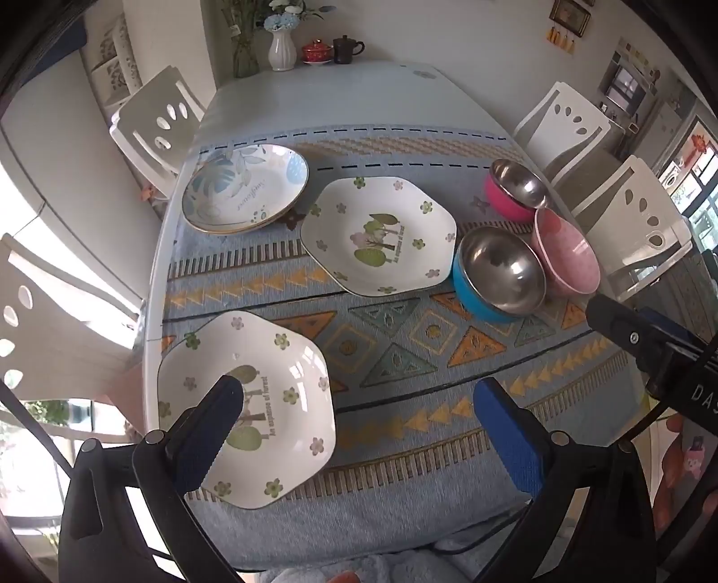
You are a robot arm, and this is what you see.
- Camera-wise, the point located at x=359, y=99 or point x=532, y=237, which is closer?
- point x=532, y=237
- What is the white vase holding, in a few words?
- Pale blue and white flowers
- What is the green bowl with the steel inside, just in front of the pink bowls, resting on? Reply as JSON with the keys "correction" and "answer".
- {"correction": "The bowl is blue on the outside, not green", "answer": "the patterned tablecloth"}
- what is distance between the point located at x=359, y=99 and point x=181, y=153
- 0.433 meters
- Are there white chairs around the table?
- Yes, on both sides.
